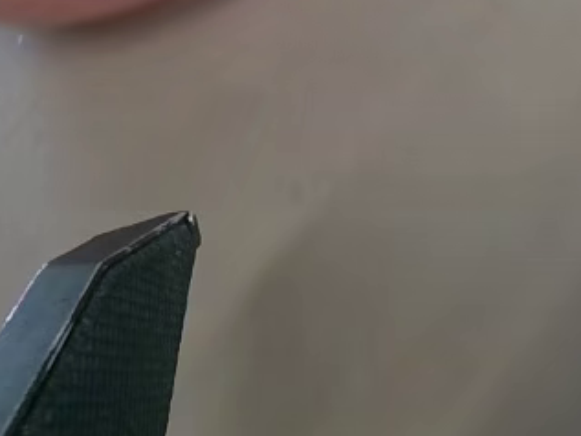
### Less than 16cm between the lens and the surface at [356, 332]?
yes

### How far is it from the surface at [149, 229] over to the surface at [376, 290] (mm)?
Looks like 43mm.

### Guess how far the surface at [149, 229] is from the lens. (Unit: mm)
Close to 91mm.

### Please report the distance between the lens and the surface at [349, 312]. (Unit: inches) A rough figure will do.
About 5in from the camera.

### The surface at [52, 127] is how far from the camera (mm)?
Estimated at 169mm.

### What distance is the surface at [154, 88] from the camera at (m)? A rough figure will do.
Estimated at 0.16m.

